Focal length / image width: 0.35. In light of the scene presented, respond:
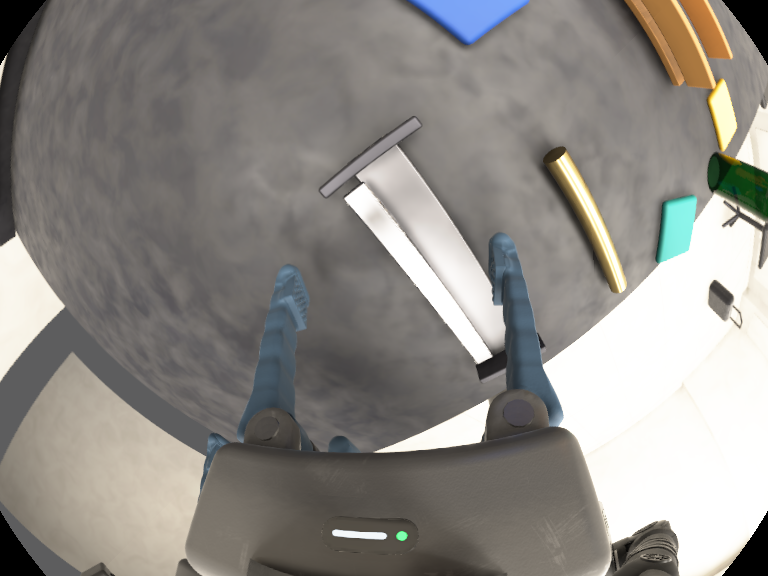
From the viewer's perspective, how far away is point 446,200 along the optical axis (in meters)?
0.173

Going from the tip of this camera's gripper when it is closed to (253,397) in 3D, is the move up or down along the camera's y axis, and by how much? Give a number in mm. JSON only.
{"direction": "down", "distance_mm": 55}

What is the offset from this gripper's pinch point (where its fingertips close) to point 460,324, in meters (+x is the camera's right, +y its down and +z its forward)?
(0.056, 0.043, 0.034)

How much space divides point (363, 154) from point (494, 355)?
0.689 ft

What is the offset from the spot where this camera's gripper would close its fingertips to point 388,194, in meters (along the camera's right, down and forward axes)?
(-0.004, -0.047, -0.011)

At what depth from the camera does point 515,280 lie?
11.9cm

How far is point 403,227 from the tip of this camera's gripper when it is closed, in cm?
2.8

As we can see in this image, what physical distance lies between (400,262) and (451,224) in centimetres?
4.4

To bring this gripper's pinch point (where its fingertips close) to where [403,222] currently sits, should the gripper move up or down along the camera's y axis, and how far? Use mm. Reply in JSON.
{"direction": "up", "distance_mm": 30}

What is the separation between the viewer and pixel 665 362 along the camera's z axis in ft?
5.361

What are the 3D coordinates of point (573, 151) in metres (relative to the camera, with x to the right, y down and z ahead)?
(0.139, -0.100, 0.144)

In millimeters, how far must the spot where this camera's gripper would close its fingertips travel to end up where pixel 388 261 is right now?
25

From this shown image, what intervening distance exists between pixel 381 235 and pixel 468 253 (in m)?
0.064

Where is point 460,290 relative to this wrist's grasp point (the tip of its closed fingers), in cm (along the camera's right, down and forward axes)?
(5.3, 1.6, 2.6)

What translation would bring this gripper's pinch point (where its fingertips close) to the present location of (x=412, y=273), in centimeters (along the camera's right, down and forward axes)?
(1.3, 0.3, 1.1)

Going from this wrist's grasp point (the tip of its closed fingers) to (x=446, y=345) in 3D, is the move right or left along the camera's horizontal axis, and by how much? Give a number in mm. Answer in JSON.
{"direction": "right", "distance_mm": 53}

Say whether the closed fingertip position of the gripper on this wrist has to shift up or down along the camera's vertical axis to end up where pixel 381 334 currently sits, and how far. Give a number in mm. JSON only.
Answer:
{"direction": "down", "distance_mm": 56}

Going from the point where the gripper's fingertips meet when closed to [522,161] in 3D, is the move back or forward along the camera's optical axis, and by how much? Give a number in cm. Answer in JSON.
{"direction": "back", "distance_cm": 2.2}

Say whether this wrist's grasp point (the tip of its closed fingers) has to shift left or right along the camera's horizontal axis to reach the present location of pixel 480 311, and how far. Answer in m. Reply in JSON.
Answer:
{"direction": "right", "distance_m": 0.074}

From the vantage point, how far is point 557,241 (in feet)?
0.601
